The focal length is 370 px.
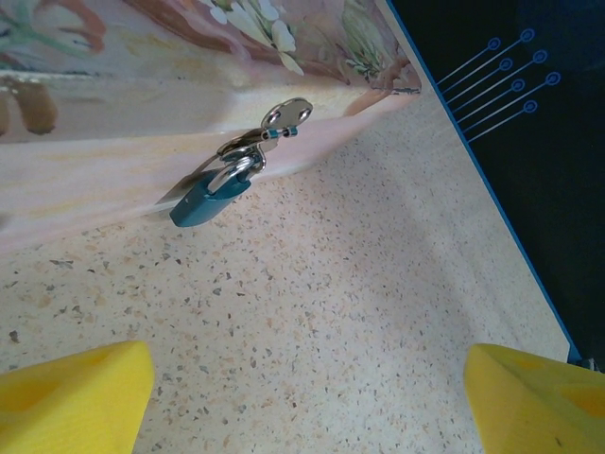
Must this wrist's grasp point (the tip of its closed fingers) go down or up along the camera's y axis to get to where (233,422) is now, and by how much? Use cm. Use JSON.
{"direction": "down", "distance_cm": 4.2}

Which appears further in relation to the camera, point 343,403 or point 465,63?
point 465,63

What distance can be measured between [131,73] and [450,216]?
0.37 m

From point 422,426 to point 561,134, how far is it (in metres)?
0.49

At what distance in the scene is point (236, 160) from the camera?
0.409ft

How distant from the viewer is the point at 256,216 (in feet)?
0.64

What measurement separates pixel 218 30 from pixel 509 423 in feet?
0.37

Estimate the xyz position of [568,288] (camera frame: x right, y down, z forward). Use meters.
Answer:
(0.391, 0.092, 0.534)

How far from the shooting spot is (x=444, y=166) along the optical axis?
0.44 metres

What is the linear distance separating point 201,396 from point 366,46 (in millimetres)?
160

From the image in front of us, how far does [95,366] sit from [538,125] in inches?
24.49

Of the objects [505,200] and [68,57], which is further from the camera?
[505,200]

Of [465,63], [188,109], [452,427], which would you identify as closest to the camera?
[188,109]

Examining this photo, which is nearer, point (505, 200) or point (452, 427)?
point (452, 427)

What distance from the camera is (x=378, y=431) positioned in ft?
0.63

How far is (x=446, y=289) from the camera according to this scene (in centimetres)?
31.0

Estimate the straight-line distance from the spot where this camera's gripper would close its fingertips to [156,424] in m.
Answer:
0.07

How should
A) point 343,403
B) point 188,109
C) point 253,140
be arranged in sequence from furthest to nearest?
point 343,403 > point 253,140 > point 188,109

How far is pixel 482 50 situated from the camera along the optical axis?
1.846 feet

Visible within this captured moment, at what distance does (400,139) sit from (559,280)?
366 mm

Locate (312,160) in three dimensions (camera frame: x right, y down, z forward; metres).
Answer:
(0.006, -0.041, 0.226)

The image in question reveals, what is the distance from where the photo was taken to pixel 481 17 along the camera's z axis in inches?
21.91

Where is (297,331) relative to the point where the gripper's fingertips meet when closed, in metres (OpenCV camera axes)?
(-0.004, 0.018, 0.089)

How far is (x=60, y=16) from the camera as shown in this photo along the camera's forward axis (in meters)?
0.06

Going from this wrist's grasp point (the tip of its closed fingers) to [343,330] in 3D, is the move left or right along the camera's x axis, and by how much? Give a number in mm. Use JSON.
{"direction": "right", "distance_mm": 22}

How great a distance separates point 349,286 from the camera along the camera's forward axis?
224 millimetres

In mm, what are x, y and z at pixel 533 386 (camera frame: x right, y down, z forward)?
(43, 30, 67)
